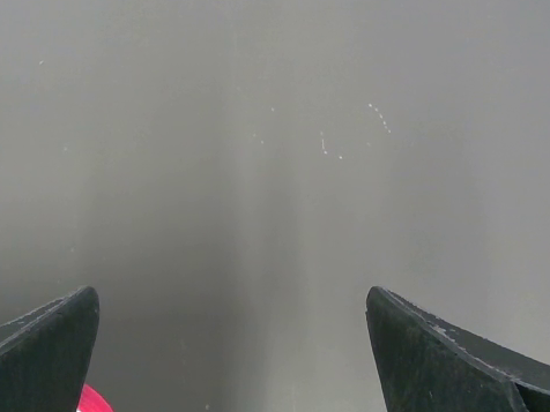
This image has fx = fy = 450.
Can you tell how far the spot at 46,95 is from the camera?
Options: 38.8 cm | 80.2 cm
38.8 cm
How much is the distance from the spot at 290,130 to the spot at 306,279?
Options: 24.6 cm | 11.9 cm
11.9 cm
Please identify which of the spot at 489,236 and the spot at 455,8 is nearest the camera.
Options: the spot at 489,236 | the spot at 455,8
the spot at 489,236
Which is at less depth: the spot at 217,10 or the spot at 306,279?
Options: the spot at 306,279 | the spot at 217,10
the spot at 306,279
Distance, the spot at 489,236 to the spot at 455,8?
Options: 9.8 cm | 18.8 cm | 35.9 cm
18.8 cm
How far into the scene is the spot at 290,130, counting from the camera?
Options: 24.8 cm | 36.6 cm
36.6 cm
